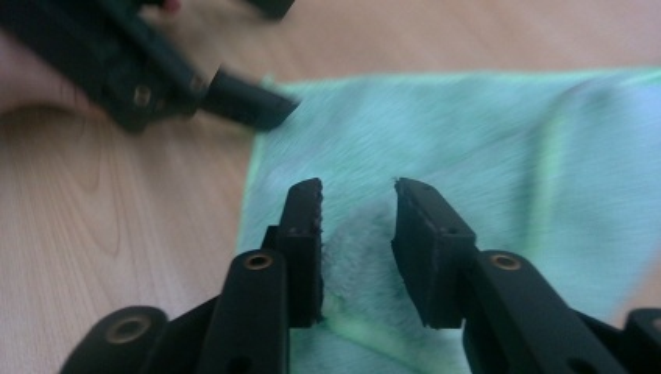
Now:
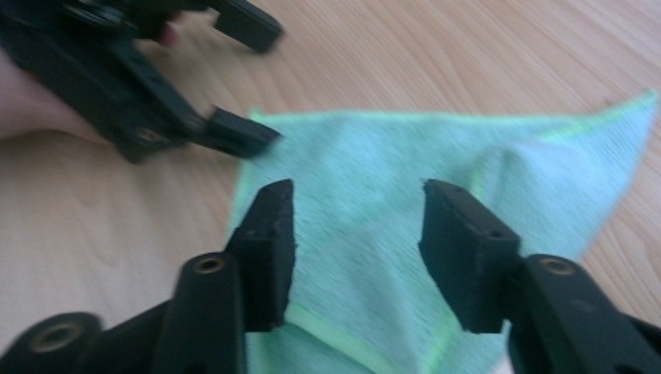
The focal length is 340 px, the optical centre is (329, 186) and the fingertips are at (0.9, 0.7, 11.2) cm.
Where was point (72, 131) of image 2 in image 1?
[62, 103]
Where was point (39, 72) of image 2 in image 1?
[18, 25]
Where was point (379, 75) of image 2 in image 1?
[407, 34]
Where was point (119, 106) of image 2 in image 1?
[108, 63]
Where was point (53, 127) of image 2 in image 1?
[42, 99]
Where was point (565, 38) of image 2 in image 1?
out of view
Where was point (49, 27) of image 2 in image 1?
out of view
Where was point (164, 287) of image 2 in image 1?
[170, 278]
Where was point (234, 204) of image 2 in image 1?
[248, 184]
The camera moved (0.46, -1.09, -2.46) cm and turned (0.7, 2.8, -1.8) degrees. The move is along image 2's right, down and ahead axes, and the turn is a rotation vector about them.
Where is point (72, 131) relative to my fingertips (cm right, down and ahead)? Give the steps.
Same point in image 1: (62, 103)
Lens distortion: small
Corrected for the turn = (62, 103) rotated by (-0.7, -2.8, 1.8) degrees = (38, 95)
Parallax in y = 95 - 131 = -36 px
Pixels from centre = 95 - 186 = -91 px
Depth = (focal length × move down - pixels from centre × move ahead) / parallax = (340 × (-1.09) - (-91) × (-2.46)) / (-36) = (-370.6 - 223.86) / (-36) = -594.46 / (-36) = 16.5 cm
Right of the camera = (x - centre x) × depth / focal length = (72 - 329) × 16.5 / 340 = -12.5 cm
Down from the camera = (y - centre y) × depth / focal length = (131 - 186) × 16.5 / 340 = -2.7 cm
Offset = (right, down, depth) - fingertips = (-12.5, -2.7, 16.5) - (0.9, 0.7, 11.2) = (-13.4, -3.4, 5.3) cm
Between the fingers? no
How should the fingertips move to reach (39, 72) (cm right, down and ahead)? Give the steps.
Same point in image 1: (18, 25)
Lens distortion: small
Corrected for the turn = (18, 25) rotated by (-0.7, -2.8, 1.8) degrees = (-6, 12)
Parallax in y = 12 - 72 = -60 px
Pixels from centre = 12 - 186 = -174 px
Depth = (focal length × move down - pixels from centre × move ahead) / parallax = (340 × (-1.09) - (-174) × (-2.46)) / (-60) = (-370.6 - 428.04) / (-60) = -798.64 / (-60) = 13.3 cm
Right of the camera ≈ -11.5 cm
Down from the camera ≈ -4.5 cm
Offset = (right, down, depth) - fingertips = (-11.5, -4.5, 13.3) - (0.9, 0.7, 11.2) = (-12.4, -5.2, 2.1) cm
Between the fingers? no
